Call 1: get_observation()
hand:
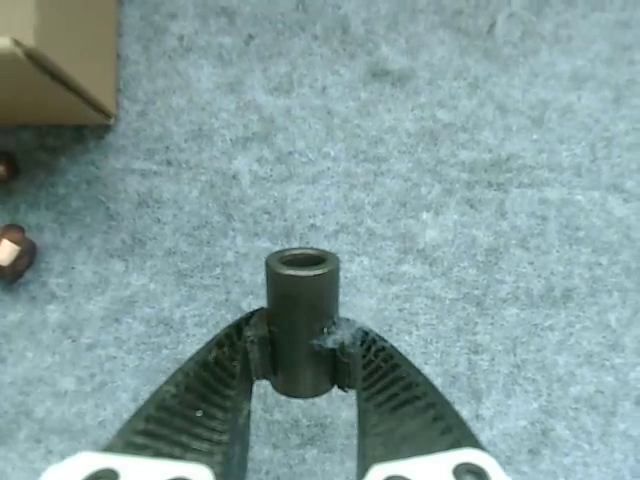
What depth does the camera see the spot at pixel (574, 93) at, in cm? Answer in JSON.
{"answer_cm": 16.7}

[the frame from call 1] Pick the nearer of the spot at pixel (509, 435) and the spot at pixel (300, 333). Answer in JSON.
{"answer": "spot at pixel (300, 333)"}

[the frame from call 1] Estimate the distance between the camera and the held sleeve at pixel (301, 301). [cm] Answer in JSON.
{"answer_cm": 10.7}

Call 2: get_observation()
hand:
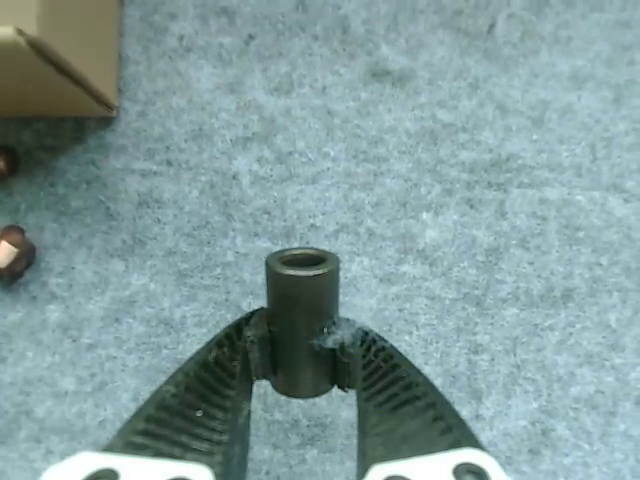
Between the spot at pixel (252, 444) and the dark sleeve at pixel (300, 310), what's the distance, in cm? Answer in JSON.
{"answer_cm": 7.6}

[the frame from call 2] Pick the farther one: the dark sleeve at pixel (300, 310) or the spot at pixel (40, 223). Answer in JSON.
{"answer": "spot at pixel (40, 223)"}

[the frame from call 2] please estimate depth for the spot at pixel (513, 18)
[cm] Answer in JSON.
{"answer_cm": 16.9}

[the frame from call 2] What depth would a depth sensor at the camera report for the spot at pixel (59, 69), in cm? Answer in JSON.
{"answer_cm": 12.5}

